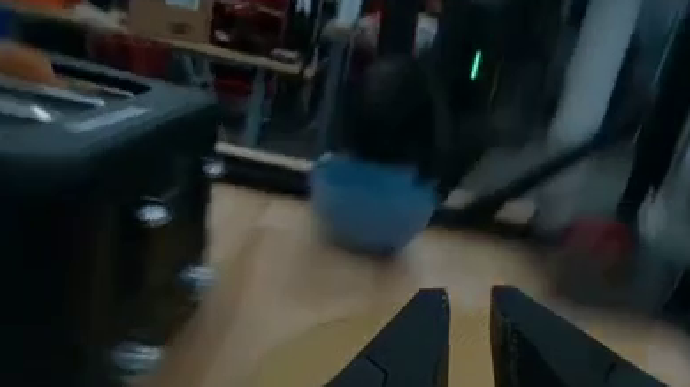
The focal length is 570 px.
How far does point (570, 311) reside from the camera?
591mm

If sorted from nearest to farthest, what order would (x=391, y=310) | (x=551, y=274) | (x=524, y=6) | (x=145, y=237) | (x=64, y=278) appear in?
(x=64, y=278) → (x=145, y=237) → (x=524, y=6) → (x=391, y=310) → (x=551, y=274)

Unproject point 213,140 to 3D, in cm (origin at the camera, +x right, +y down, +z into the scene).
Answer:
(-9.2, -3.7, 42.6)

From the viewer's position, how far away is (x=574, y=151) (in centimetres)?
73.6

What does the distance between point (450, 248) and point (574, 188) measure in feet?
0.69

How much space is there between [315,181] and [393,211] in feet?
0.31

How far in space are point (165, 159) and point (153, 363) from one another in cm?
11.3

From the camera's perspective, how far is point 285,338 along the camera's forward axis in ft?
1.47

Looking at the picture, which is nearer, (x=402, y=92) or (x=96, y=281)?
(x=96, y=281)

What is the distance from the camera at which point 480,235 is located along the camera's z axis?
0.77m

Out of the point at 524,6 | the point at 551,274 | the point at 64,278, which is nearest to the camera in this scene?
the point at 64,278

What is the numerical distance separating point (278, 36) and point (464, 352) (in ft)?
9.31

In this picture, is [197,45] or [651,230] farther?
[197,45]

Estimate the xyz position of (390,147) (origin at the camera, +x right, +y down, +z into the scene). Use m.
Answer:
(0.047, -0.046, 0.580)

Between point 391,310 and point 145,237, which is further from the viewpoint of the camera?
point 391,310

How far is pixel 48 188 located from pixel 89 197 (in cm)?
1.6

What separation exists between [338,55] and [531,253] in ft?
7.27

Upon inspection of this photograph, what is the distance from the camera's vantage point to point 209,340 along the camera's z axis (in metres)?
0.43

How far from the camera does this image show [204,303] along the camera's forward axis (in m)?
0.48

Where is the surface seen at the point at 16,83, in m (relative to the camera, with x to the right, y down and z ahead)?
(-0.205, -0.069, 0.394)

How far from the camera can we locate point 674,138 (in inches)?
27.80

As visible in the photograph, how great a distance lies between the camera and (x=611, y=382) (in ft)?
0.21

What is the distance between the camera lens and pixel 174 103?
1.272ft
